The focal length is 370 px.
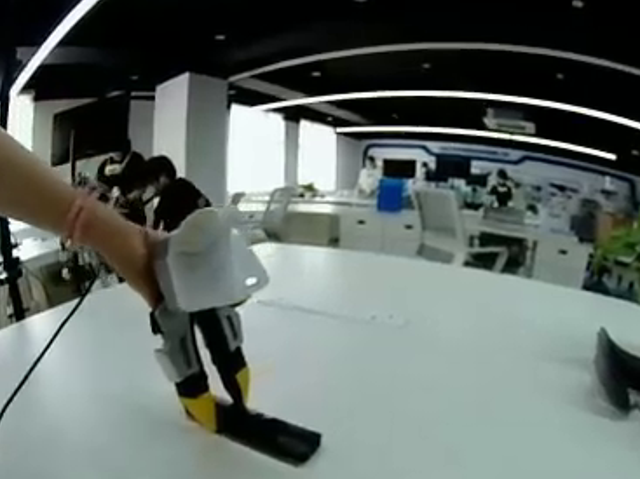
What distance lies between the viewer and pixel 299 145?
5.544 m

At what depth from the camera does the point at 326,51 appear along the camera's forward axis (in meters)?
3.625

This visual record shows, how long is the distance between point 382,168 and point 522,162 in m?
2.107

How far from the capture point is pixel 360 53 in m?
3.580

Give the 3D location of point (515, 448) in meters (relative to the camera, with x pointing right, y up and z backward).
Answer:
(0.186, -0.189, -0.269)

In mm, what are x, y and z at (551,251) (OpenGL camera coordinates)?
(1663, 1, -2297)

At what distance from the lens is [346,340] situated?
0.523 metres

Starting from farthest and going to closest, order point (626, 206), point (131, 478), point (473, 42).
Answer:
point (626, 206), point (473, 42), point (131, 478)

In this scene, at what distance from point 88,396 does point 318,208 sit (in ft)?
9.908

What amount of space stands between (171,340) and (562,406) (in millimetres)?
427

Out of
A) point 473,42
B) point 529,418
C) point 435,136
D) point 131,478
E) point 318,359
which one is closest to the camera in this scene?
point 131,478

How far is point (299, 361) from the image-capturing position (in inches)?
17.91

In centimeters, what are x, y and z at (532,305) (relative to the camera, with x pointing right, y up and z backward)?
(47.2, -12.6, -71.1)

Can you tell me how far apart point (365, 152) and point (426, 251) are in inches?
141.48

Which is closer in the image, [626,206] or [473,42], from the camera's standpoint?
[473,42]

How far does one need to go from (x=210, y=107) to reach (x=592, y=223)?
411.8 cm

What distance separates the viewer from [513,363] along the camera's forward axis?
1.456 ft

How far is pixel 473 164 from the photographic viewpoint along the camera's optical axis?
5061 mm

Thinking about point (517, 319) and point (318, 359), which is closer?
point (318, 359)

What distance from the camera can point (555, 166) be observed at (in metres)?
4.653

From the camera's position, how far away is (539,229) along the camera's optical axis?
2685 mm

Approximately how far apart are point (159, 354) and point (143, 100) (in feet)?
16.027

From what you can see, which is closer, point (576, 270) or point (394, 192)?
point (576, 270)
